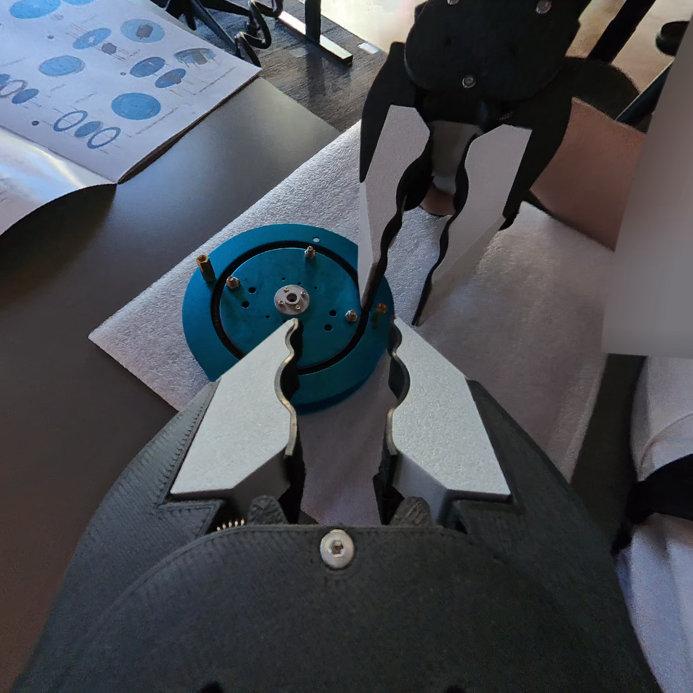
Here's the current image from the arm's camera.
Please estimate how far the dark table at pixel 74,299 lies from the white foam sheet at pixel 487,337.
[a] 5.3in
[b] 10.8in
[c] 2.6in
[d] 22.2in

b

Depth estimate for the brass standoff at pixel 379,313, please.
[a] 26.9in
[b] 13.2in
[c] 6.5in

c

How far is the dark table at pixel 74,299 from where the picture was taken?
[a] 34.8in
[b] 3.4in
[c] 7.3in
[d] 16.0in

c

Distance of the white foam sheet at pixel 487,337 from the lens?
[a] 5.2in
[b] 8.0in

b

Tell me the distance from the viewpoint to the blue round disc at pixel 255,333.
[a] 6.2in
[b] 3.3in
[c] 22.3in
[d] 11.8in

a

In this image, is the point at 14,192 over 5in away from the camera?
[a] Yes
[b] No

a

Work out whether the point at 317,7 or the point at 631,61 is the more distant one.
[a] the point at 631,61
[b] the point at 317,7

a

